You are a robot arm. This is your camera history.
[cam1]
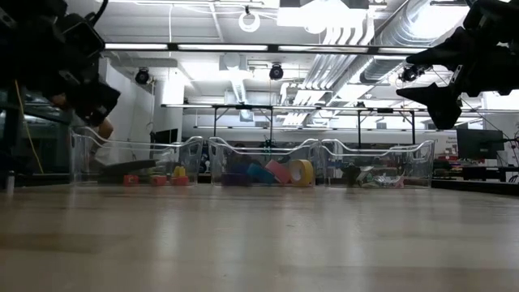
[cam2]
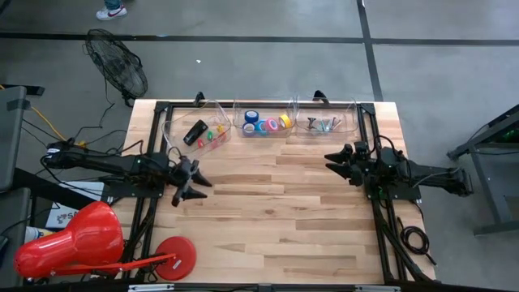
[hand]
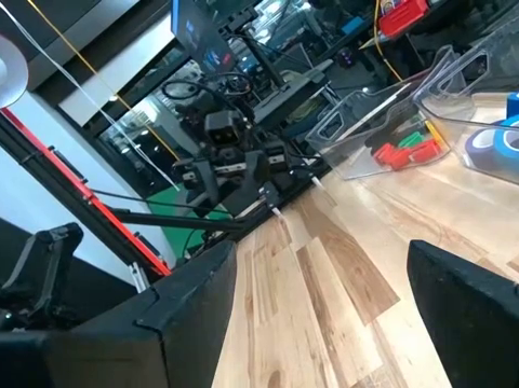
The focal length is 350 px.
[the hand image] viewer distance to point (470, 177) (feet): 1.3
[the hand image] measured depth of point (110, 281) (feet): 8.4
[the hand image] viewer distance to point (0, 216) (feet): 10.2
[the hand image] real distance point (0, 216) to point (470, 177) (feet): 11.9
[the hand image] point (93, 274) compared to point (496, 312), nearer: point (496, 312)
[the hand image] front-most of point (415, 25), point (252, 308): point (252, 308)
